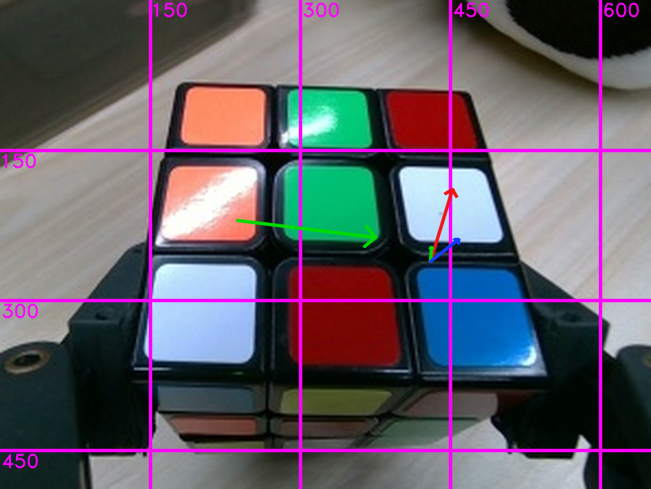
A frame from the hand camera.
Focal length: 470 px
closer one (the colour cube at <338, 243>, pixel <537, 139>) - the colour cube at <338, 243>
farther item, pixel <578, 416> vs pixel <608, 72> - pixel <608, 72>
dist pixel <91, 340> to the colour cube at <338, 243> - 39 millimeters
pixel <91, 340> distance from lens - 64 millimeters
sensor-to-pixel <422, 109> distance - 89 millimeters
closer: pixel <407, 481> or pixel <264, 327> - pixel <264, 327>
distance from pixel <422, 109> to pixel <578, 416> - 56 millimeters
